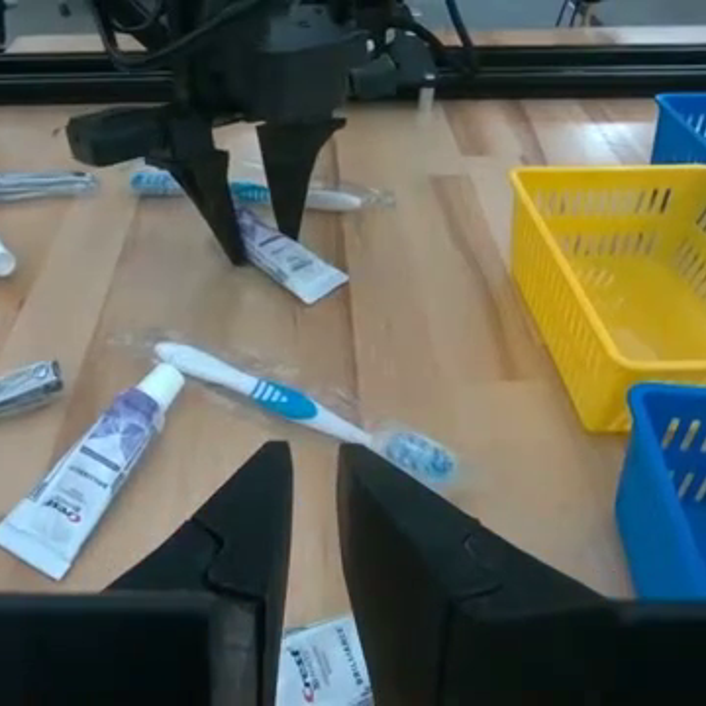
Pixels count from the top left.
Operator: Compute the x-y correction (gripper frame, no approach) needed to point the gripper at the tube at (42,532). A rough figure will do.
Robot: The alignment correction needed for the tube at (42,532) in the gripper's own frame is 0.10 m left and 0.10 m down.
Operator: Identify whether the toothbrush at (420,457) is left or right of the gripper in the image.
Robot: For the toothbrush at (420,457), it's right.
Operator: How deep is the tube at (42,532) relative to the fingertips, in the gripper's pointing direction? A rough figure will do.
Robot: 0.11 m forward.
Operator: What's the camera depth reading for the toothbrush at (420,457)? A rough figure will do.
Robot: The camera is 0.25 m from the toothbrush at (420,457).
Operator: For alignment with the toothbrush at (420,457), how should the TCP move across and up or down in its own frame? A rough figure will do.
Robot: The alignment correction needed for the toothbrush at (420,457) in gripper coordinates is 0.05 m right and 0.07 m down.
